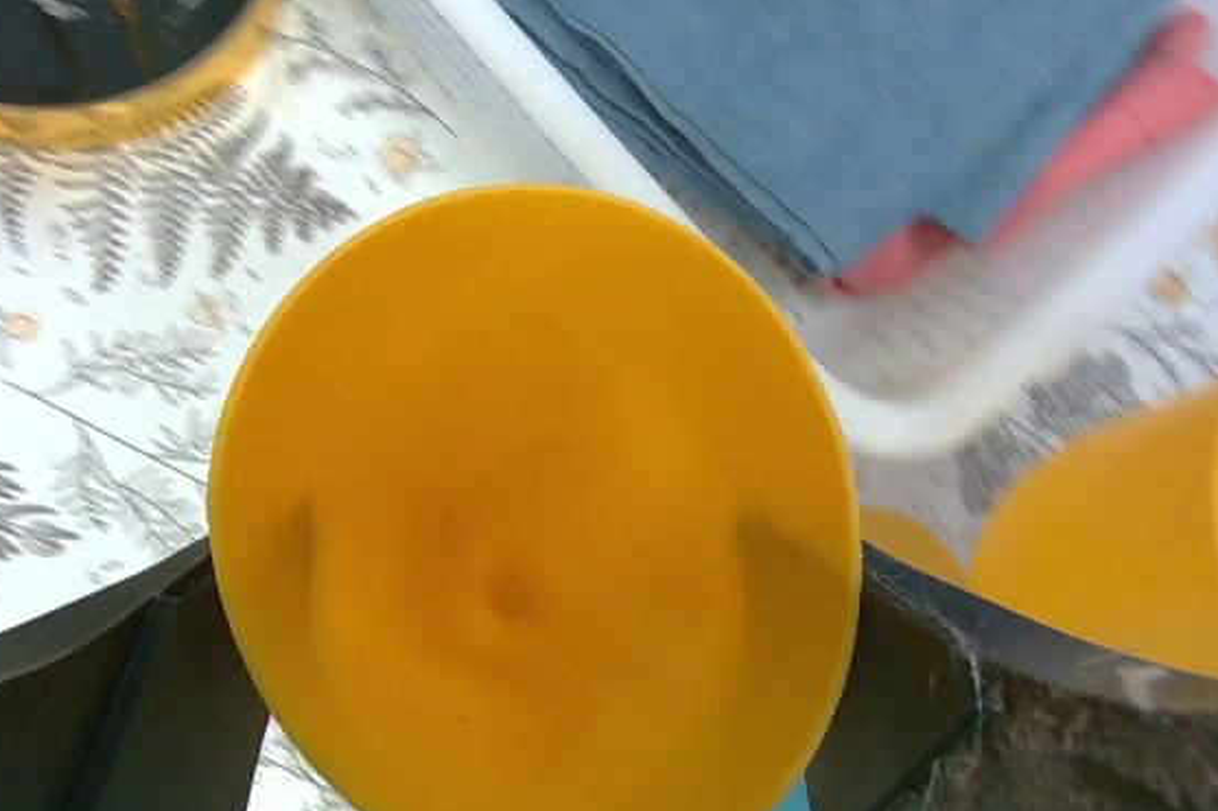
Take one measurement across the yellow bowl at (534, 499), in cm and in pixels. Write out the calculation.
Actual span: about 7.7 cm
Edge pixels: (213, 539), (858, 539)
Span in the image = 858 - 213 = 645 px
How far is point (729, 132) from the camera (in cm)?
28.0
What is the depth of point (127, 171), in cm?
29.7
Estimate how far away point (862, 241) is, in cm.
26.3
